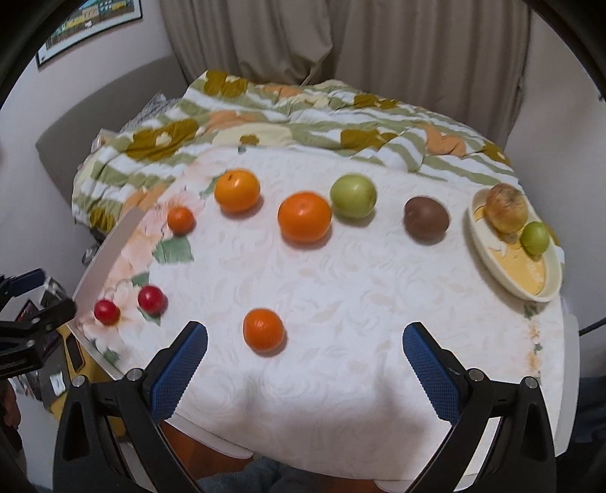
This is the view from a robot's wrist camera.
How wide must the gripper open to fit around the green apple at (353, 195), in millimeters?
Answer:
54 millimeters
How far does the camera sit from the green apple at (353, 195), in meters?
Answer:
0.243 meters
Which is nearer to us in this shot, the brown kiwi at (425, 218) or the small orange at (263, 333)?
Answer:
The small orange
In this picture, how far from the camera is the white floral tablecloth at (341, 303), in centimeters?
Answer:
21.9 centimeters
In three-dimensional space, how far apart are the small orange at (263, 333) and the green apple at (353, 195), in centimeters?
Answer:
16.8 centimeters
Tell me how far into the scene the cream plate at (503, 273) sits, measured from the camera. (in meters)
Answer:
0.188 meters
